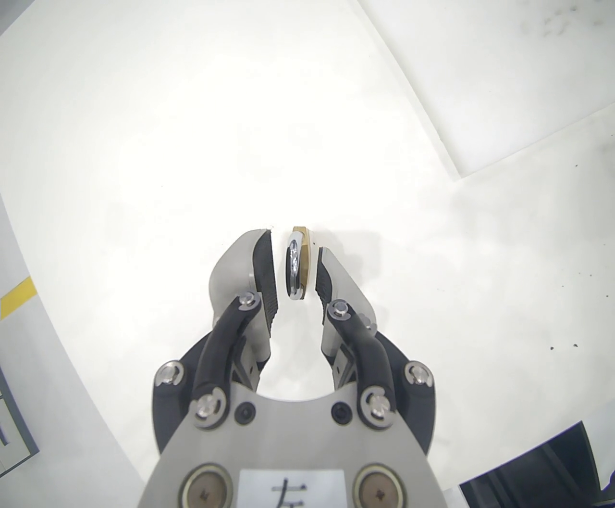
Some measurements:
**Question:** Along the viewing direction, how far away is the spot at (291, 346) (metres)? No need to be exact. Just the number.
**Answer:** 0.18

**Question:** What distance separates the spot at (431, 190) from the camera (metres)? No need to be exact. Just the number.
**Answer:** 0.16

**Question:** What's the range from the camera to the spot at (231, 234) (metres)? No need to be exact. Just the number.
**Answer:** 0.17

**Question:** Give me the range from the camera to the spot at (399, 95). [metres] No need to be exact. Just the number.
**Answer:** 0.15

**Question:** Give me the direct distance from the spot at (291, 346) to the spot at (393, 144). [metres] No need to be exact. Just the number.
**Answer:** 0.17

**Question:** Tell me how far into the scene the spot at (330, 234) sits, measured from the camera. [metres] No need to be exact. Just the number.
**Answer:** 0.17

**Question:** What depth does the camera see the spot at (377, 122) at (metres)? No need to be exact. Just the number.
**Answer:** 0.16

